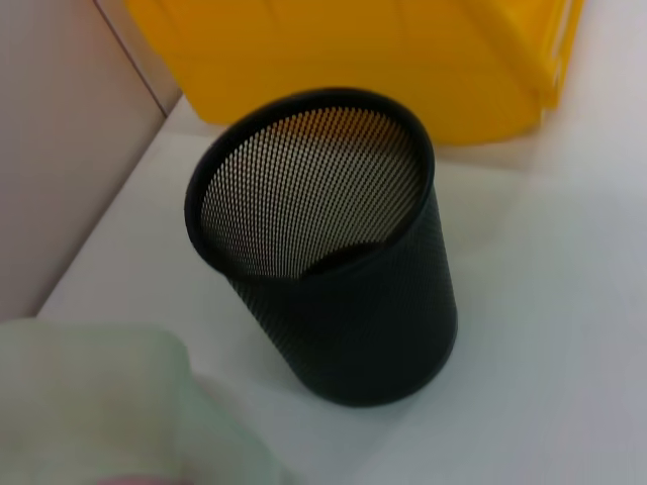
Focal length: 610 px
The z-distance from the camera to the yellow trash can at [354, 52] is 11 inches.
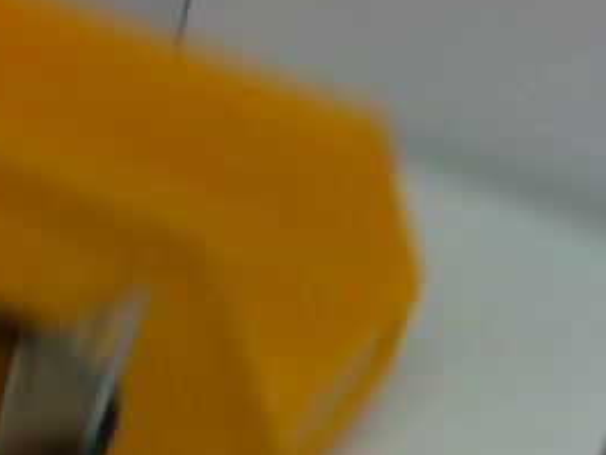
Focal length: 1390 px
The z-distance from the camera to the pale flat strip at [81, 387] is 12 inches.
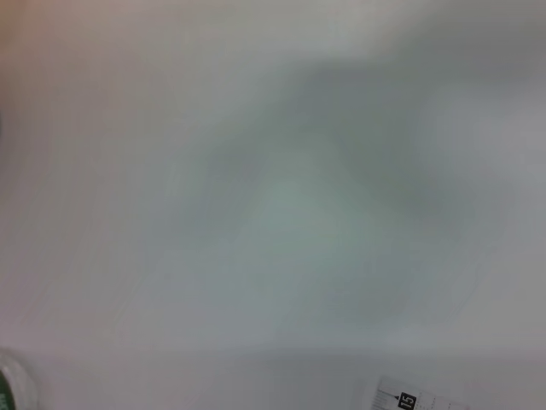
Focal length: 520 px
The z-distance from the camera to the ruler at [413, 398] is 8 inches.
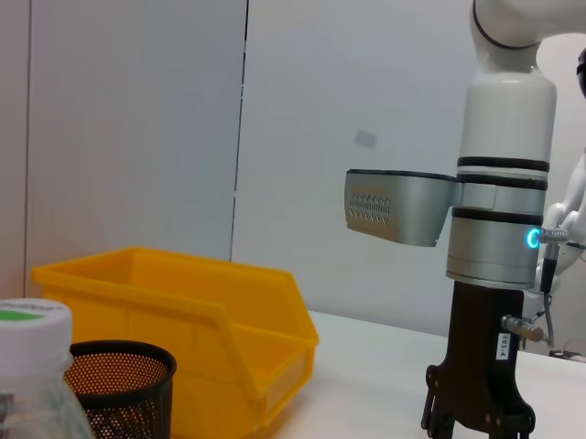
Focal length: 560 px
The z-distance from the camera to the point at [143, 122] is 25 inches.
